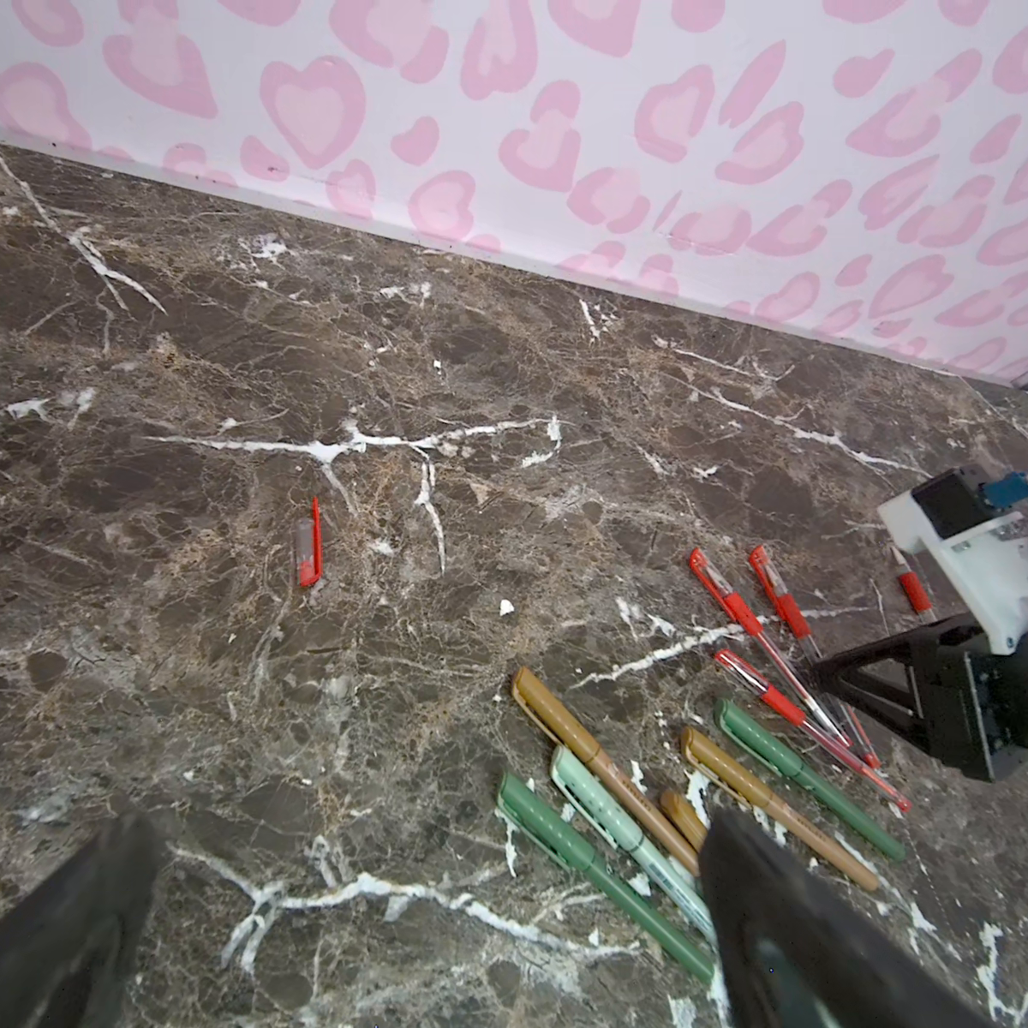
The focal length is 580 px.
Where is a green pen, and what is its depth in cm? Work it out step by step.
Position in the image: (736, 722)
Endpoints: (716, 707), (902, 856)
Size in the image = √((902 - 716)² + (856 - 707)²) = 238 px
Physical size ≈ 14.5 cm
Distance from the camera = focal length × physical size / size in the image = 580 × 14.5 / 238 = 35.3 cm
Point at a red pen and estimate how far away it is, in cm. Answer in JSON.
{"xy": [725, 594], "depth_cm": 39.9}
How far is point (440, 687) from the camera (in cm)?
31.6
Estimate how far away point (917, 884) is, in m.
0.355
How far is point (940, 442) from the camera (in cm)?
58.3
